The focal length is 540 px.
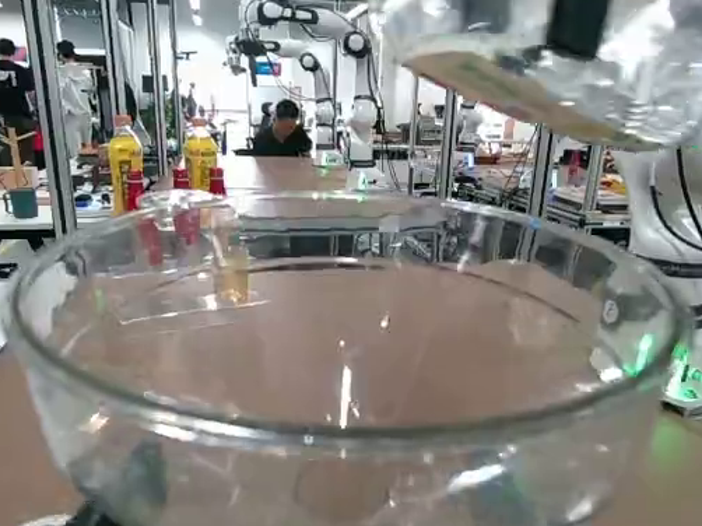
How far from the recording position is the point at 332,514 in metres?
0.072

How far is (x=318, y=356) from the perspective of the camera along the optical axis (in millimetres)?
176

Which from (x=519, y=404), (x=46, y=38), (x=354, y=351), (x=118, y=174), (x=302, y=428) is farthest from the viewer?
(x=46, y=38)

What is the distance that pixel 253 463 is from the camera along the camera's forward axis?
71 mm

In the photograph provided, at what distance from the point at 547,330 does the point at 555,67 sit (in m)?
0.128

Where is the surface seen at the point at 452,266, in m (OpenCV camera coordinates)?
(0.034, 0.001, 0.185)

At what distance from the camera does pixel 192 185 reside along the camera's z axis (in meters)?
1.077

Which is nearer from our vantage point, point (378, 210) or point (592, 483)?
point (592, 483)

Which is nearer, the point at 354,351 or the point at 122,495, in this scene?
the point at 122,495

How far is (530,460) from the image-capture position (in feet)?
0.248

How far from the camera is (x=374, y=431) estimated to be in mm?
71

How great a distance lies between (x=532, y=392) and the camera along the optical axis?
14.8 centimetres

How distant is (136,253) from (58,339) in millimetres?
44

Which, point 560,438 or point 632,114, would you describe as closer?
point 560,438

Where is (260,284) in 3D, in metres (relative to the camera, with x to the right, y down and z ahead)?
(-0.031, 0.007, 0.185)

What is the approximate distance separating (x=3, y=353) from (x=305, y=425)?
0.979 metres

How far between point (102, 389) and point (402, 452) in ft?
0.143

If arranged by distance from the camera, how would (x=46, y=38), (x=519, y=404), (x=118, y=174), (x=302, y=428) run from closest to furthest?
(x=302, y=428) → (x=519, y=404) → (x=118, y=174) → (x=46, y=38)

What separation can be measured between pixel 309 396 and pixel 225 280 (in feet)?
0.155

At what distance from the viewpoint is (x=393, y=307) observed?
184 mm

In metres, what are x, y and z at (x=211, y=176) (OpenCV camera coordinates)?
(-0.277, -0.171, 1.088)

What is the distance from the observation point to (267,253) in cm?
18.9
